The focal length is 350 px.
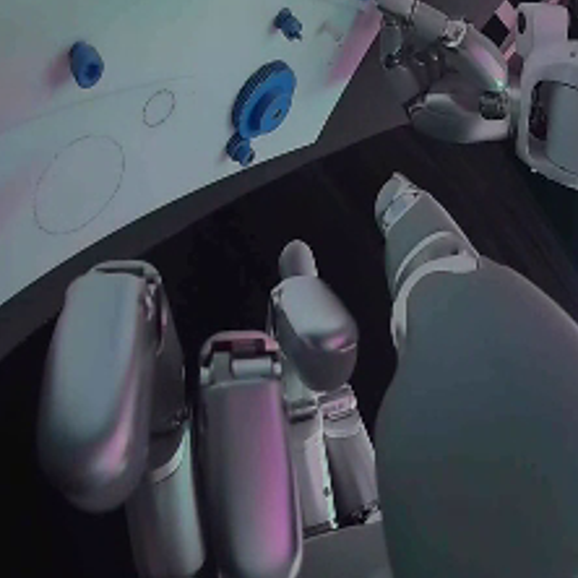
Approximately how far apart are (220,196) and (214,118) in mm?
119

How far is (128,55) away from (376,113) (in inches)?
19.42

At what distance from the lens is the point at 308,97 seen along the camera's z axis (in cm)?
36.2

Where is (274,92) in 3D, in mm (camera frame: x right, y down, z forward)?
(-17, -129, 280)

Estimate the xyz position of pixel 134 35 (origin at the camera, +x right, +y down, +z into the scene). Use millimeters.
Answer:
(-87, -104, 166)

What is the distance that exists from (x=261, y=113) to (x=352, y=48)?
13.7cm

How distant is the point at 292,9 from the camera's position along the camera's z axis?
0.771ft

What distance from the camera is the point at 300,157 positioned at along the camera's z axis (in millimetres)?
483

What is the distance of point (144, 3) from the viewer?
0.156m

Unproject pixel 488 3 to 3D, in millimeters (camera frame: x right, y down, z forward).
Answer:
(338, -445, 506)

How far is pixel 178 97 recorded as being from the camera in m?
0.225

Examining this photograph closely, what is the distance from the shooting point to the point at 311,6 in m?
0.246

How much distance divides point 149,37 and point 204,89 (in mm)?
66

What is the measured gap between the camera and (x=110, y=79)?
0.572 ft

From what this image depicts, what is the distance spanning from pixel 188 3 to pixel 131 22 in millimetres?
34

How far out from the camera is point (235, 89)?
0.263m

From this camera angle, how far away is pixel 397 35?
27.9cm

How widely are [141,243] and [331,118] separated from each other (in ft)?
0.929
